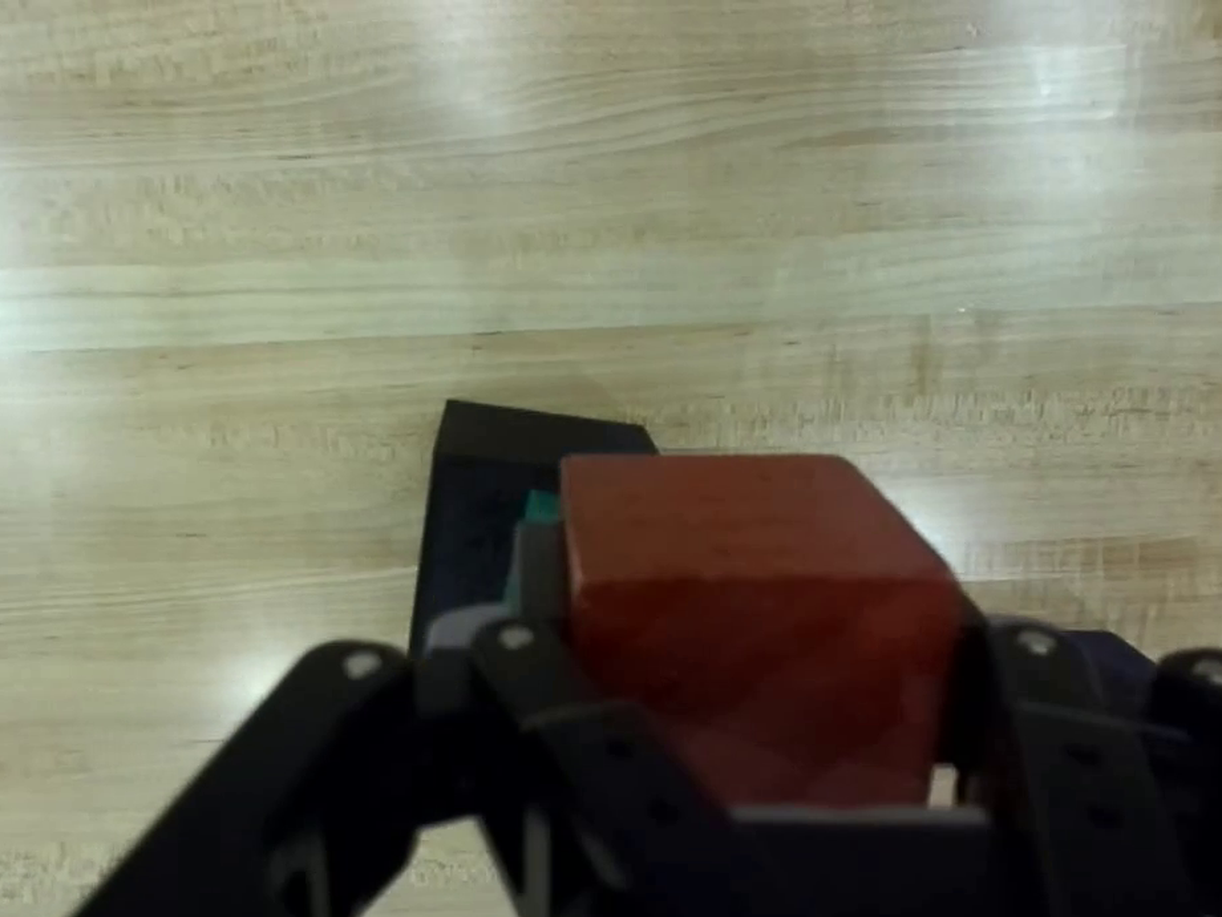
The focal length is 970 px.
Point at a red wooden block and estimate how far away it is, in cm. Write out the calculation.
Position in the image: (767, 615)
Edges: (571, 631), (959, 631)
Size in the image = 959 - 571 = 388 px
True size ≈ 5.2 cm
Distance = focal length * true size / size in the image = 970 * 5.2 / 388 = 13.0 cm
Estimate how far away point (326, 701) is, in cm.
10.8
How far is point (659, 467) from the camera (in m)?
0.163
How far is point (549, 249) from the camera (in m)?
0.306
